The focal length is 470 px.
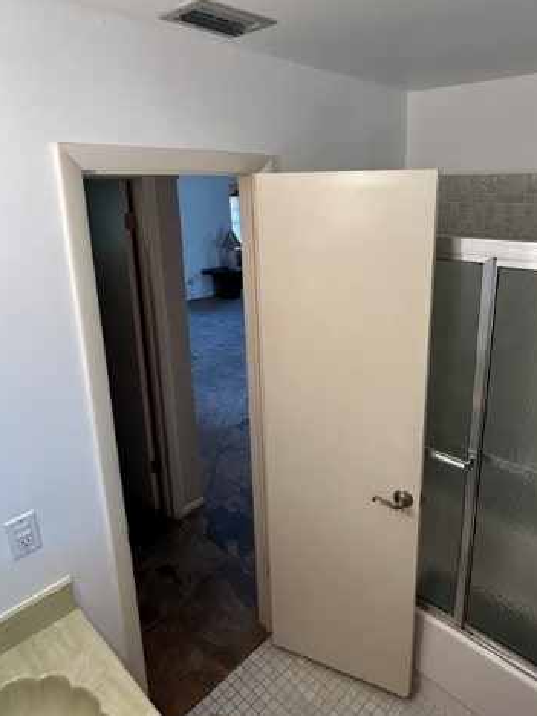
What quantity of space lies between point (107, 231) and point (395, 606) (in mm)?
2195

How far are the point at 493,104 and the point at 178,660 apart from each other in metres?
2.61

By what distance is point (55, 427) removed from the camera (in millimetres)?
1310

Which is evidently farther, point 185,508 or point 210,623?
point 185,508

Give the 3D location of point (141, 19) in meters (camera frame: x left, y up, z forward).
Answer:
(0.32, 0.88, 1.16)

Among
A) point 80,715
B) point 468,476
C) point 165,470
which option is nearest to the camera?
point 80,715

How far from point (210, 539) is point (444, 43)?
253 centimetres

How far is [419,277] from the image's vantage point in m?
1.29

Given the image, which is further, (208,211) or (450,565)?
(208,211)

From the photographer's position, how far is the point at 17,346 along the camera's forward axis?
3.93 feet

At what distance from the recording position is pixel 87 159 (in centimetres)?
116

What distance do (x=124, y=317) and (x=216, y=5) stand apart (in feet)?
6.08

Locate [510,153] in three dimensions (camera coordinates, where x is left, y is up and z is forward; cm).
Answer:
(-99, 83, 173)

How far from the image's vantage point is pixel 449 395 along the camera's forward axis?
1.63 metres

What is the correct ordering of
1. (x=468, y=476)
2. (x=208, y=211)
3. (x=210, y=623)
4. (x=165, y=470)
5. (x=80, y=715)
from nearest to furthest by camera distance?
1. (x=80, y=715)
2. (x=468, y=476)
3. (x=210, y=623)
4. (x=165, y=470)
5. (x=208, y=211)

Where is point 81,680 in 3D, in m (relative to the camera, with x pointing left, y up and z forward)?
(0.45, -0.78, 1.29)

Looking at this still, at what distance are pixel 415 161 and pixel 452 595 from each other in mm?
1862

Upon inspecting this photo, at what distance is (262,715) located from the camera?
73.4 inches

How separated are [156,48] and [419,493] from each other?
1515mm

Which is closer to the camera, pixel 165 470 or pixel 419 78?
pixel 419 78

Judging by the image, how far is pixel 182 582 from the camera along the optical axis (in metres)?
2.45

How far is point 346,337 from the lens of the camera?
1.49 metres

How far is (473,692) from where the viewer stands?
1.76 m
